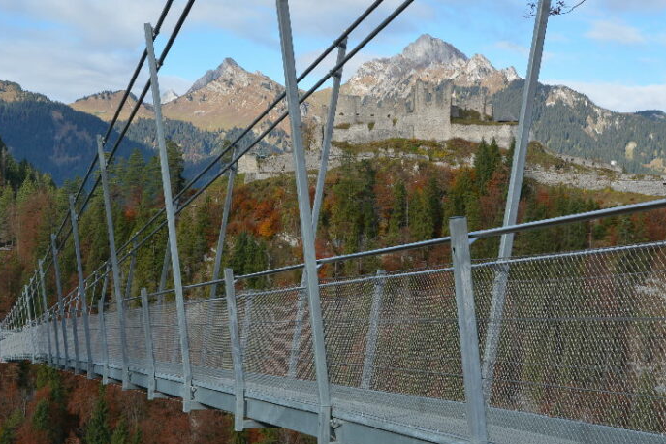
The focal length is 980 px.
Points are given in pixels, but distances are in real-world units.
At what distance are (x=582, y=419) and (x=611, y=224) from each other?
2491 mm

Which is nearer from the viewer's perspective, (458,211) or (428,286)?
(428,286)

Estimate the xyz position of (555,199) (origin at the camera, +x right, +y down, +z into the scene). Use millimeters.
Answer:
(11712, -1202, 52038)

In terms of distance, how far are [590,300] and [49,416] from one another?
56.3m

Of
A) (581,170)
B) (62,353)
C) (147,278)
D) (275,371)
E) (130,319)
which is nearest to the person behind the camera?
(275,371)

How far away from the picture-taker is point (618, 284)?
8.74 feet

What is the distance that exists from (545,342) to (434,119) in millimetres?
71296

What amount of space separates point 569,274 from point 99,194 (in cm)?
6825

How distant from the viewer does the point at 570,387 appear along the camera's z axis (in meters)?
2.89

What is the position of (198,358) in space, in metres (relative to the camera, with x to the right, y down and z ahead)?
(-1.02, 1.03, 7.37)

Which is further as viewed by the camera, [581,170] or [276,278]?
[581,170]

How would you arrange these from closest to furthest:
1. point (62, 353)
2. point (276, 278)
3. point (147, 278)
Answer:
point (62, 353)
point (276, 278)
point (147, 278)

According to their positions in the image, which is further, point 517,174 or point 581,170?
point 581,170

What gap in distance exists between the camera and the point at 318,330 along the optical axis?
4.42m

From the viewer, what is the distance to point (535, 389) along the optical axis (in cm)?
305

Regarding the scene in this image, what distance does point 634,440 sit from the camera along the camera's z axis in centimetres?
266

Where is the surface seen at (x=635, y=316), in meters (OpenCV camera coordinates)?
(0.80, 0.25, 2.63)

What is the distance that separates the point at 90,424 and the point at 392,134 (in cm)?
3322

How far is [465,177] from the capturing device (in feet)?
186

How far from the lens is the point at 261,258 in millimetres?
36735

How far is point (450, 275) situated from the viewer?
3.37m

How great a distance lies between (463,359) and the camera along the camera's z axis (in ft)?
10.2

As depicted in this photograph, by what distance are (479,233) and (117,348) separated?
7954 millimetres
